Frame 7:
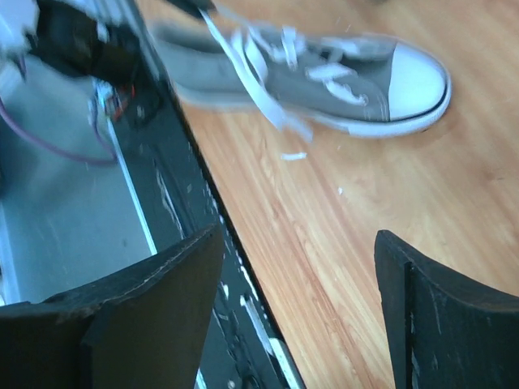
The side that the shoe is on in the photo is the right.
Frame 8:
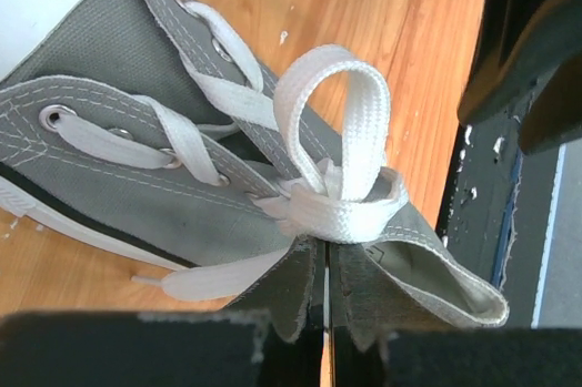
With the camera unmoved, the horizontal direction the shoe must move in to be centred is right.
